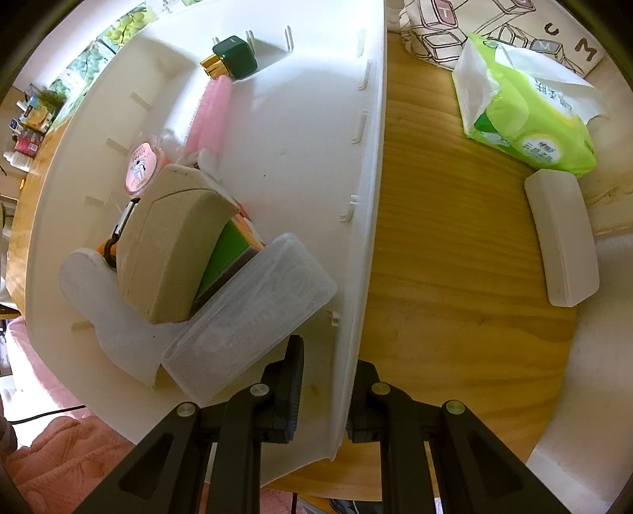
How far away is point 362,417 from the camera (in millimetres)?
69

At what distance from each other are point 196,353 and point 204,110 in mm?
145

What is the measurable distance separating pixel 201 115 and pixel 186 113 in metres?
0.030

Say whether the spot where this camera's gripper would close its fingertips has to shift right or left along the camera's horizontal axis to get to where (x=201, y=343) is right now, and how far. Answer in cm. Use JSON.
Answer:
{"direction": "left", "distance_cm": 4.8}

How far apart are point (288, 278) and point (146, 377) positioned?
0.107m

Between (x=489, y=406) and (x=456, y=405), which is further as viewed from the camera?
(x=489, y=406)

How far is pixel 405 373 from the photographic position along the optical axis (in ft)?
0.408

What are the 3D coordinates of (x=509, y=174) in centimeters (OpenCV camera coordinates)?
(14.1, -7.7, 12.9)

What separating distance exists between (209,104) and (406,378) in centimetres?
20.9

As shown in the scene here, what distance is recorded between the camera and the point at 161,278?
75mm

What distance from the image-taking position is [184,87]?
5.54 inches

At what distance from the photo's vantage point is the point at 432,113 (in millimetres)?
136

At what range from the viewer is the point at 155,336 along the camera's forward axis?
11.0 centimetres

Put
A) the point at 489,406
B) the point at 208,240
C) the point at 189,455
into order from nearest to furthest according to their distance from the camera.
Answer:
the point at 189,455
the point at 208,240
the point at 489,406

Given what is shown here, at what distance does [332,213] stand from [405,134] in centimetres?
8.2

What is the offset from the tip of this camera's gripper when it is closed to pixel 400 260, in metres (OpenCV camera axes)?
(0.043, -0.046, 0.000)

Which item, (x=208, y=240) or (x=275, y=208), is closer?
(x=208, y=240)

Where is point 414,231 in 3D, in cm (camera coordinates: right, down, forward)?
(5.4, -2.7, 13.0)

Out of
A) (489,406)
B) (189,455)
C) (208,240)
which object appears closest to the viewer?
(189,455)

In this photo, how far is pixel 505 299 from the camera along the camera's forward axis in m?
0.123

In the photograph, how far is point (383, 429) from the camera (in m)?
0.064

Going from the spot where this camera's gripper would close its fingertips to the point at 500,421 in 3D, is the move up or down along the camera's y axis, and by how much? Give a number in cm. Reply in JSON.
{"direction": "down", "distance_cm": 6.5}

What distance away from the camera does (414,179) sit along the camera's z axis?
0.133 m

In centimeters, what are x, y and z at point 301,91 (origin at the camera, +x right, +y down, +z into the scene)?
(-1.2, -12.5, 12.9)

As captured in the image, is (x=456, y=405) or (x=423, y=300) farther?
(x=423, y=300)

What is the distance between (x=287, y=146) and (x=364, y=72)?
0.306ft

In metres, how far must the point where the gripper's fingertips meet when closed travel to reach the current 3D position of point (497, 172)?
0.169
